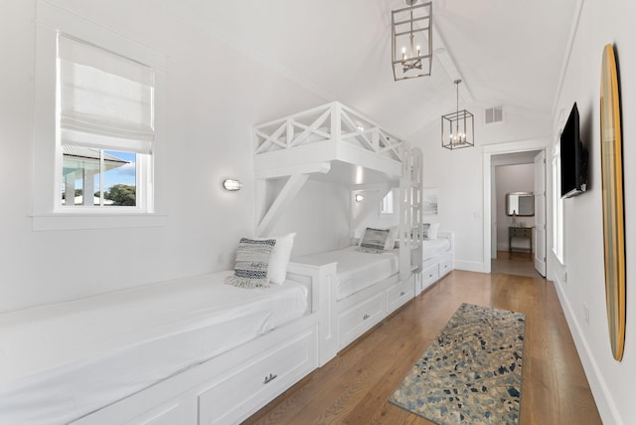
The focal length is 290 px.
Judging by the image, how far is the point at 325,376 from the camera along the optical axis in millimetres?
2283

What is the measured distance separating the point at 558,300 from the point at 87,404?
527cm

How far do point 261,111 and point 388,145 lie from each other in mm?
1543

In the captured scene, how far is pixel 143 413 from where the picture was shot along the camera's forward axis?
1365 millimetres

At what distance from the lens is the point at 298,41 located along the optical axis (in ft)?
10.5

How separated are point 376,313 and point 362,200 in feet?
7.67

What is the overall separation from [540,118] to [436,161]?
6.43ft

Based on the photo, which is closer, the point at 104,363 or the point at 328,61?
the point at 104,363

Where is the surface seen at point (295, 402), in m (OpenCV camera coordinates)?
(-0.15, 1.29, 1.97)

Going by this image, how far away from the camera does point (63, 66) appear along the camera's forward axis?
2004mm

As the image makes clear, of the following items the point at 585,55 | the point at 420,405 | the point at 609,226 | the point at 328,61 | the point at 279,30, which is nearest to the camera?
the point at 609,226

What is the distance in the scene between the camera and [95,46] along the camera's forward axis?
2.13 metres

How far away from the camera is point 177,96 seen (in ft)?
8.47

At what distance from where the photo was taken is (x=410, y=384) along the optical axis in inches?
84.7

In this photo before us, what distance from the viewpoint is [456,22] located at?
3.35 metres

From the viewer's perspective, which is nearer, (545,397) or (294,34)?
(545,397)

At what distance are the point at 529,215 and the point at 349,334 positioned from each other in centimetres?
829

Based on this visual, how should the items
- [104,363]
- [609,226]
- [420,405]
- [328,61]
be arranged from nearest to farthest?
1. [104,363]
2. [609,226]
3. [420,405]
4. [328,61]

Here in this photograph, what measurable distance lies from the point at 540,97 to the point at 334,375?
17.5ft

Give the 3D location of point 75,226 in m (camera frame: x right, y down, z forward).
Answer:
(-1.70, 0.10, 2.03)

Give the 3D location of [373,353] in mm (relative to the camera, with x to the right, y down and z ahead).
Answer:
(503, 1288, 2648)

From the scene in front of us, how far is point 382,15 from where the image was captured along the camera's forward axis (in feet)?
10.9

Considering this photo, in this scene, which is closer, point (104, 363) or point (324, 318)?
point (104, 363)
